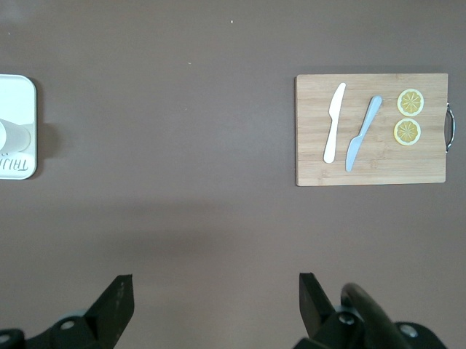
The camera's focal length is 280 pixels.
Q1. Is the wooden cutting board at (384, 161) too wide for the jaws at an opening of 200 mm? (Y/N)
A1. Y.

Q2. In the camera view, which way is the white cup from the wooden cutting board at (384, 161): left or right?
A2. left

